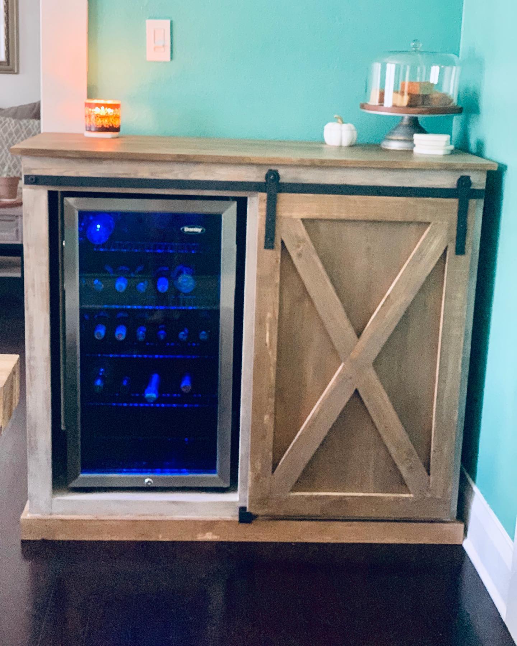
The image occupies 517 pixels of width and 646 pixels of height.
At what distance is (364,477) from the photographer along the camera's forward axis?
2396 millimetres

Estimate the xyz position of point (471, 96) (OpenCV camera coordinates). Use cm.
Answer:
(69, -74, 256)

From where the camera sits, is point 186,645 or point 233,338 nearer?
point 186,645

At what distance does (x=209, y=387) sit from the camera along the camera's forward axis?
97.3 inches

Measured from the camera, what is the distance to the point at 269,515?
2404 mm

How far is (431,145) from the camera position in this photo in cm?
235

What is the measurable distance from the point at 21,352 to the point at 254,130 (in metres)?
1.97

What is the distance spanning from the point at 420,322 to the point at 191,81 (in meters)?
1.15

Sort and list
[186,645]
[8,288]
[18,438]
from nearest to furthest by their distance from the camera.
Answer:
[186,645] → [18,438] → [8,288]

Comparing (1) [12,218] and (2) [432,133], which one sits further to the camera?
(1) [12,218]

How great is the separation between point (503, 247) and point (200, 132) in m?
1.11

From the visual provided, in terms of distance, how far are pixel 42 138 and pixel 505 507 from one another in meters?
1.74

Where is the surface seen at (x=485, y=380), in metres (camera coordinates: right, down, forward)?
(0.69, 0.17, 2.39)

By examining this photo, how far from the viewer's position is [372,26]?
2674 mm

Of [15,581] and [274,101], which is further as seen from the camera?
[274,101]

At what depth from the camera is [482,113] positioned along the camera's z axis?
2.47 meters

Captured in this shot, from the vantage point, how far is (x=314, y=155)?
222 centimetres

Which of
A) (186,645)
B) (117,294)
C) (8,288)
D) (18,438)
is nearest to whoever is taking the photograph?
(186,645)

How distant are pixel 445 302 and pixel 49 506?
4.38 ft

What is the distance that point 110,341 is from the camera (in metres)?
2.44

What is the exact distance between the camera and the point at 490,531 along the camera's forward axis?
7.43ft

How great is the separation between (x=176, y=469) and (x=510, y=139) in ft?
4.64

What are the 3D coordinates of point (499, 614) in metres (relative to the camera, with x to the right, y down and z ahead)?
(0.65, 0.78, 2.11)
